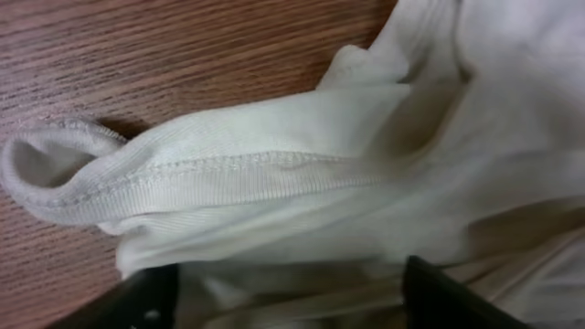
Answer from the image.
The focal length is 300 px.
1. Need depth of the point at [375, 111] from the camera. (in centimetres)
9.8
2. how far away is the point at [428, 260] from the camera in this shot
(in centimetres)
11.0
3. What's the distance to the point at [462, 196] from the camera position in centimetres?
10.7
4. distance camera the point at [282, 223]
(in centimetres)
9.9
5. How much distance separates the camera from the point at [453, 131] in centimetres?
10.2
6. I want to know how far the point at [474, 43] is from the camera. (in centimetres)
10.2
7. Camera distance of the point at [196, 234] in centimetres?
9.4
